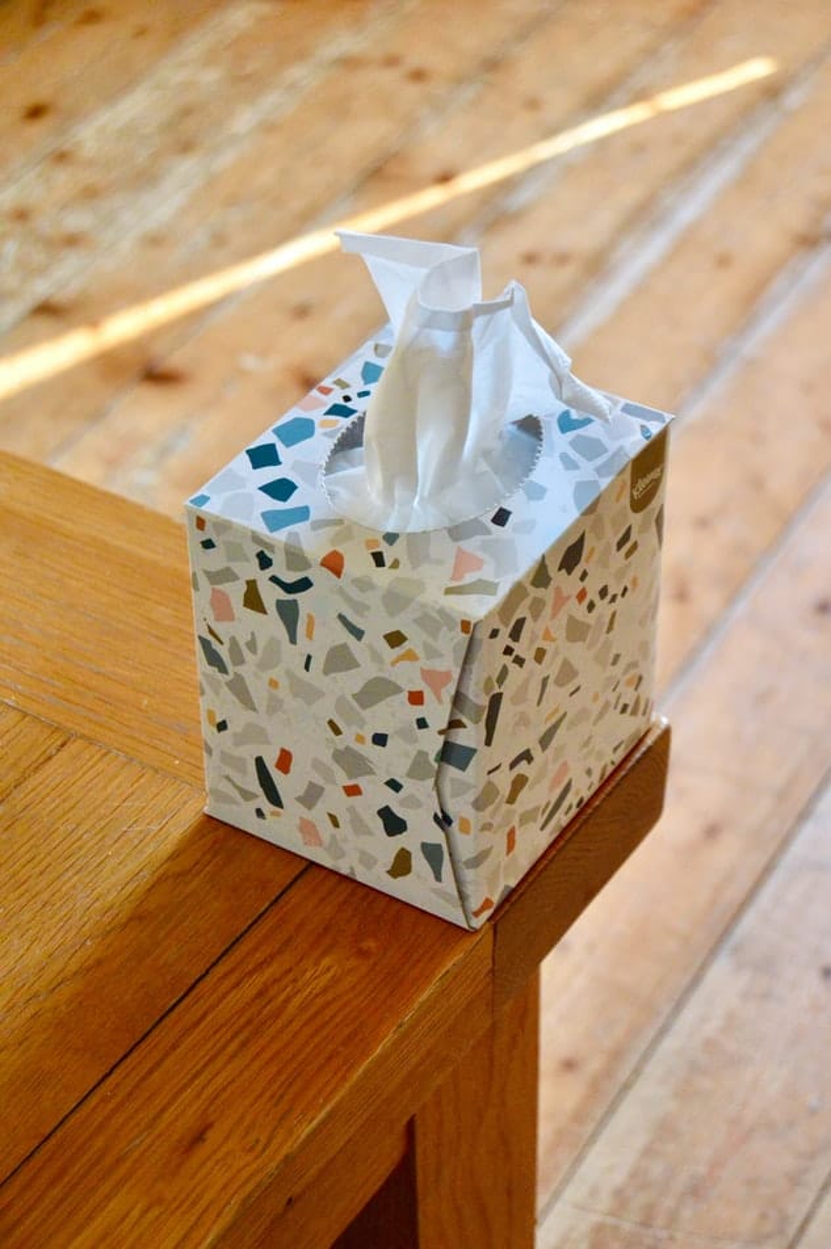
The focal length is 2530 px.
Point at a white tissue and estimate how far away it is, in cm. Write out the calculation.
Position in the image: (448, 391)
Edge pixels: (427, 528), (471, 247)
Size in the image = sqrt((471 - 427)^2 + (528 - 247)^2) = 284 px
Physical size ≈ 9.1 cm
Distance from the camera = focal length * physical size / size in the image = 2530 * 9.1 / 284 = 81.1 cm
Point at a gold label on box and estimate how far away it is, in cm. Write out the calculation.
Position in the image: (647, 472)
Edge pixels: (634, 511), (662, 429)
Size in the image = sqrt((662 - 634)^2 + (511 - 429)^2) = 87 px
Physical size ≈ 2.8 cm
Distance from the camera = focal length * physical size / size in the image = 2530 * 2.8 / 87 = 81.4 cm
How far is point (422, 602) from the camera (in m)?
0.78
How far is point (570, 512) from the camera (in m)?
0.81
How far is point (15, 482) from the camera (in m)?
1.07
